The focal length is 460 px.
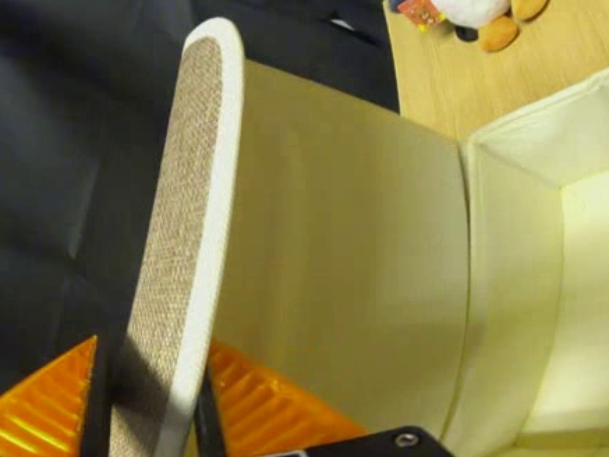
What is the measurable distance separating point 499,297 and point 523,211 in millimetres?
72

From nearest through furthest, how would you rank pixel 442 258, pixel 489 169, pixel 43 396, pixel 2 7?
pixel 43 396
pixel 442 258
pixel 489 169
pixel 2 7

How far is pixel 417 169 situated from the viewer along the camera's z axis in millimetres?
230

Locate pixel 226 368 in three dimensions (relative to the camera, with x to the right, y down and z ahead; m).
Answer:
(-0.018, 0.043, 0.117)

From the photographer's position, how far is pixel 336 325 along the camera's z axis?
180 millimetres

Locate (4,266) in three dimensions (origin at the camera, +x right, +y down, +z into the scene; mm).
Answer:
(-477, 91, 633)

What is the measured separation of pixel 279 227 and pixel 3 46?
80.9 centimetres

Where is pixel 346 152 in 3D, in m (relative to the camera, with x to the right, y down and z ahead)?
(0.019, -0.037, 0.198)

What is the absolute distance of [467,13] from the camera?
0.421 metres

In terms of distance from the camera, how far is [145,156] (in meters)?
0.750

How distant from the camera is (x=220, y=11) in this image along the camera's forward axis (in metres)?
0.776

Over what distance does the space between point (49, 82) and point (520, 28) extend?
755 millimetres

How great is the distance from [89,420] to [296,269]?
0.100m

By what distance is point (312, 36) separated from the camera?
85.5 centimetres

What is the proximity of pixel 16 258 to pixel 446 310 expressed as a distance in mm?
680

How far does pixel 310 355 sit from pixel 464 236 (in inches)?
4.83

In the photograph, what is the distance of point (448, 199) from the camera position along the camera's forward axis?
24.2cm

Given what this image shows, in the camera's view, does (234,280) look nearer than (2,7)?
Yes

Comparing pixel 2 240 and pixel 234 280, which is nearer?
pixel 234 280

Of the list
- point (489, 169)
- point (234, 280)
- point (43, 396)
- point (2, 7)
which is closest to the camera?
point (43, 396)

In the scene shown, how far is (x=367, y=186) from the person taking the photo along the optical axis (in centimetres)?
20.3

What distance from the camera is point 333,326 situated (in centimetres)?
17.9

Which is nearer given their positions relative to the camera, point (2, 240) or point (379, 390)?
point (379, 390)
